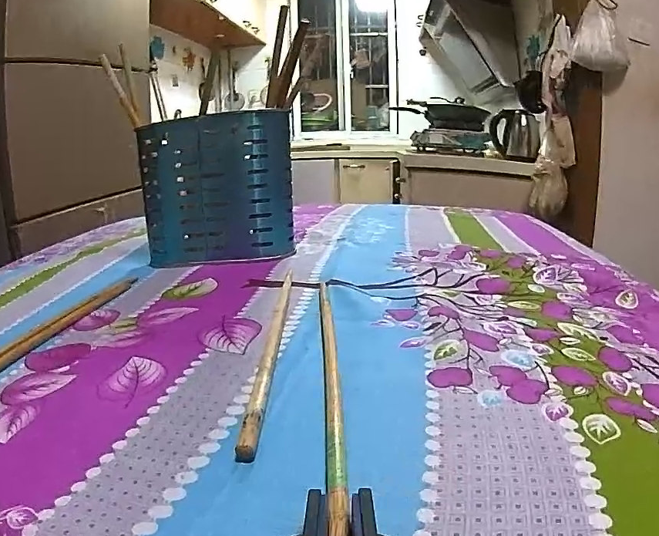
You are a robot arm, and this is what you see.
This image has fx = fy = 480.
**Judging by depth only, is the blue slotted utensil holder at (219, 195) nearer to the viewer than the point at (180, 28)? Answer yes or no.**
Yes

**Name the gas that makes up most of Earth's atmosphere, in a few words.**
Nitrogen gas

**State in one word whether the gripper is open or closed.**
Closed

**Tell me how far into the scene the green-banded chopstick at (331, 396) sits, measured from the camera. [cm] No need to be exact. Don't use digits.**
Nineteen centimetres

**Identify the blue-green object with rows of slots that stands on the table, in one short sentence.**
It is a utensil holder.

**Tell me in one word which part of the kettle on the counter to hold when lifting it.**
Handle

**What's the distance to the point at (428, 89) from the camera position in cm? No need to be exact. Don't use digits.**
Three hundred thirty-five centimetres

